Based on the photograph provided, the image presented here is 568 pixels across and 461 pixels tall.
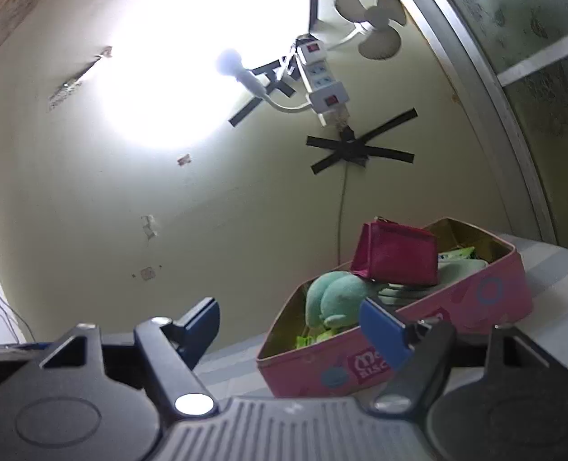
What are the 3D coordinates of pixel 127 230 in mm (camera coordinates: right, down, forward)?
(-348, 1, 696)

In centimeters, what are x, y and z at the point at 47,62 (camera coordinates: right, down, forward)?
(-65.7, -45.8, 67.7)

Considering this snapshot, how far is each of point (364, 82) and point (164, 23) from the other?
1.543ft

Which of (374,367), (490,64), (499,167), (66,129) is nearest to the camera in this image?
(374,367)

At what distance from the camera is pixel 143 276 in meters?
0.70

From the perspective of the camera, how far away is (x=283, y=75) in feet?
2.00

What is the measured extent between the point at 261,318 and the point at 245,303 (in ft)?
0.15

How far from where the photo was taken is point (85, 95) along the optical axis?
67.2 cm

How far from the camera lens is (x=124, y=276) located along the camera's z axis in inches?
27.98

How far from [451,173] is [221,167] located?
1.502 ft

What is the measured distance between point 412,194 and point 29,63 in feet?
3.54

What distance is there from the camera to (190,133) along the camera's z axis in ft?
2.15

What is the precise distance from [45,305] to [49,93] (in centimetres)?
58.0

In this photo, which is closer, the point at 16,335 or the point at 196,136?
the point at 196,136

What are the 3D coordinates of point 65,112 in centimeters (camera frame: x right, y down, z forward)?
(-55.3, -29.4, 68.3)

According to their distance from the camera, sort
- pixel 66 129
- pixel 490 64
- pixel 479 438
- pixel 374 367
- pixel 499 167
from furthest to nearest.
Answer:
pixel 66 129
pixel 499 167
pixel 490 64
pixel 374 367
pixel 479 438

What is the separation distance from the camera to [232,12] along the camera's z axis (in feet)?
2.01

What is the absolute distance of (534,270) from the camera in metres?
0.33

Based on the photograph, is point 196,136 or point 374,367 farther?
point 196,136

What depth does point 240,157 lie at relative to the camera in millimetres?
648

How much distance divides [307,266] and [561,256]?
1.497 feet

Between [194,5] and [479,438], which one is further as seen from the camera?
[194,5]

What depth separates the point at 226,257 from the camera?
675 millimetres
